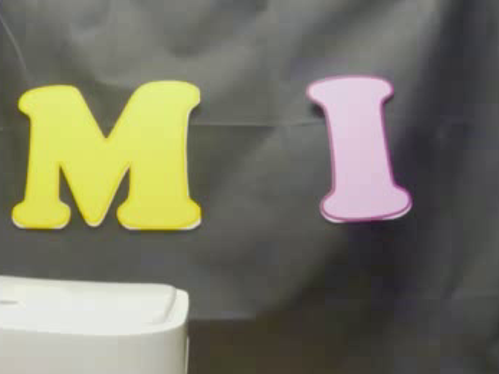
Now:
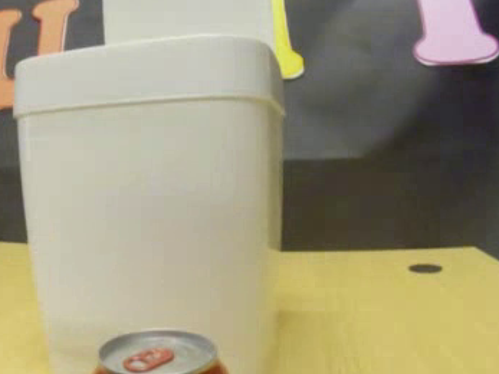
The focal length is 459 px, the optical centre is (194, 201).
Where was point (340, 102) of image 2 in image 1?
[237, 260]
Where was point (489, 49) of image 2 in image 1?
[400, 204]
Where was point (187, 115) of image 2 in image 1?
out of view
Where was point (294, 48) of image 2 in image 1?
[192, 197]
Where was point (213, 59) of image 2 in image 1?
[128, 362]
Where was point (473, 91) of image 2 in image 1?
[377, 243]
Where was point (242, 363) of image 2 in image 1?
out of view
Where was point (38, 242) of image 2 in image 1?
out of view
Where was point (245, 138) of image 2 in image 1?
out of view
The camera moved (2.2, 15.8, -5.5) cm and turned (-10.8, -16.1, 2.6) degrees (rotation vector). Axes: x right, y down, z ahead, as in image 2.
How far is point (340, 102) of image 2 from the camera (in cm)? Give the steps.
Match in image 1: (237, 260)
Lens distortion: too large to triangulate
Depth by eye ≈ 78.6 cm
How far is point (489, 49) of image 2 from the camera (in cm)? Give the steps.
Match in image 1: (400, 204)
Lens distortion: too large to triangulate
Depth by eye ≈ 67.2 cm
